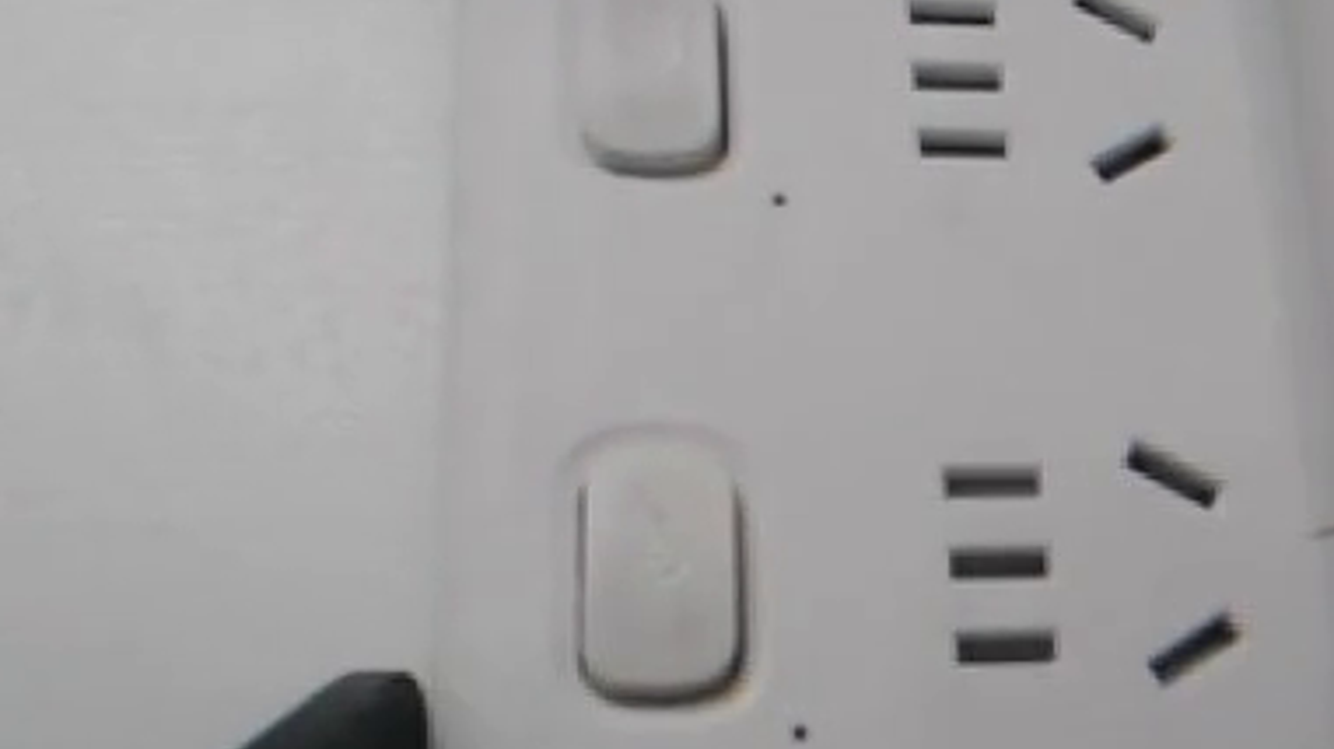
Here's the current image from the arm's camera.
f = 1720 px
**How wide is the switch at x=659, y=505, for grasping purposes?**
Roughly 1.1 cm

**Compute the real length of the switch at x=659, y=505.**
Roughly 1.9 cm

